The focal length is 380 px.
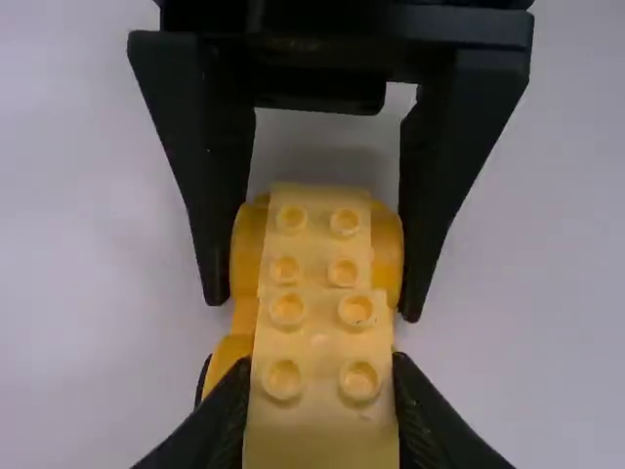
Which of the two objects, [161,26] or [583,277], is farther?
[583,277]

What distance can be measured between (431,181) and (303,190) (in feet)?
0.13

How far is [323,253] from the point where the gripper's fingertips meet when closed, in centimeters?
3.4

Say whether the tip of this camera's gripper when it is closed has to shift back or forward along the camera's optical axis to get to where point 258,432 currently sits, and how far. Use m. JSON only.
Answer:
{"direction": "back", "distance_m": 0.018}

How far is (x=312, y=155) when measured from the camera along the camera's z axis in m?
0.18

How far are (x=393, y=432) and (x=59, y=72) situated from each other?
0.749 feet

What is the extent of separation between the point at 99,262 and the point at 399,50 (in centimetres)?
13.2

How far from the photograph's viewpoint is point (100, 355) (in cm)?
13.3

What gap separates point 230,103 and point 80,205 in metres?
0.09

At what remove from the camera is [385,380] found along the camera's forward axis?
0.08m

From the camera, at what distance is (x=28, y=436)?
121 mm

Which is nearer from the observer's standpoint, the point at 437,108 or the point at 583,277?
the point at 437,108

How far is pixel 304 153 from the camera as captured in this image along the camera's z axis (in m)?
0.18

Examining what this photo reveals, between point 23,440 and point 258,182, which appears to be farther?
point 258,182

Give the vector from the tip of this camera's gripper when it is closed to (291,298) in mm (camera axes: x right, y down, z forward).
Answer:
(-8, -19, 1)

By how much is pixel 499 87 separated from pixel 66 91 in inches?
7.90

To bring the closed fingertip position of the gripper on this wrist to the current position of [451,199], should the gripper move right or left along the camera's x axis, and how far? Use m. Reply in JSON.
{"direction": "right", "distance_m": 0.036}

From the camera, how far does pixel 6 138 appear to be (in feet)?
0.57

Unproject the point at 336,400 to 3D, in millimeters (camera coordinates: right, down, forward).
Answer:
(3, 34, 79)

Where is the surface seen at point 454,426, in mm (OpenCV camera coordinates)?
(21, 30, 60)

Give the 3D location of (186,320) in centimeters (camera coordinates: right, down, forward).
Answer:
(-5.0, 3.0, 14.0)

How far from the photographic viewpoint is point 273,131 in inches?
7.18

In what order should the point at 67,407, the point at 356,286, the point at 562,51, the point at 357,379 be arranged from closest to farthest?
1. the point at 357,379
2. the point at 356,286
3. the point at 67,407
4. the point at 562,51

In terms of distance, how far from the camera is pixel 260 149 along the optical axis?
177mm

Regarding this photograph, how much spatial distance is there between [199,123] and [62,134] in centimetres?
12.0

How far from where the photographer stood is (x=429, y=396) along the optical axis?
0.230 ft

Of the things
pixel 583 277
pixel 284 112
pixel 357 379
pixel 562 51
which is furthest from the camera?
pixel 562 51
